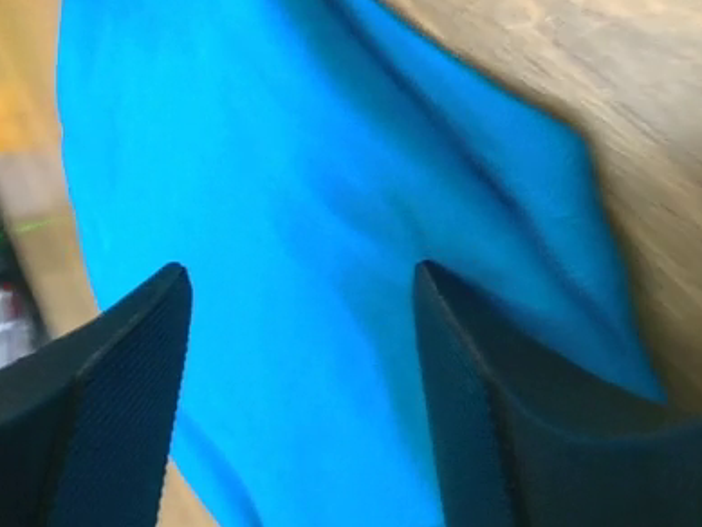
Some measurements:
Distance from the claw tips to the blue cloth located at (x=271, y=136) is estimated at 4.3 cm.
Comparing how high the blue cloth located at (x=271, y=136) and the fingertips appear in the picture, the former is higher.
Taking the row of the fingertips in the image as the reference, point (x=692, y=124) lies above it.
